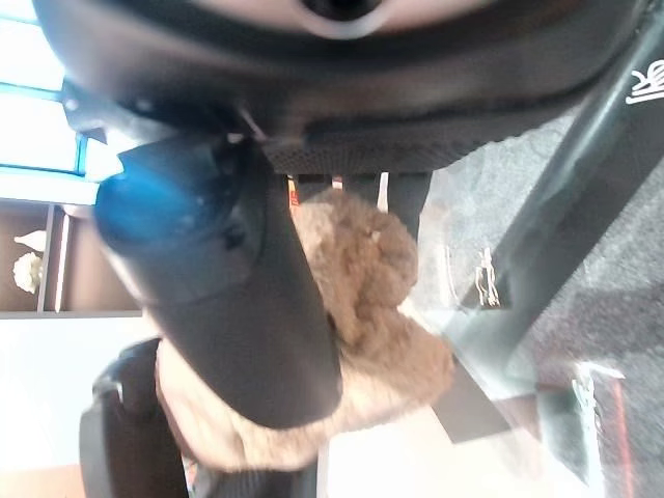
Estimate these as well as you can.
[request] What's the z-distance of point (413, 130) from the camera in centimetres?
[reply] 6.4 centimeters
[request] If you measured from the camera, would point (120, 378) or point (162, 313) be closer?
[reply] Point (162, 313)
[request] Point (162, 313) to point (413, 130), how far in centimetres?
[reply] 6.6 centimeters
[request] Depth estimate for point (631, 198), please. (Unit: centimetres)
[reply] 21.7 centimeters
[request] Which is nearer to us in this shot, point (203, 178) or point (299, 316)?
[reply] Point (203, 178)
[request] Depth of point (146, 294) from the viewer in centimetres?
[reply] 6.4 centimeters
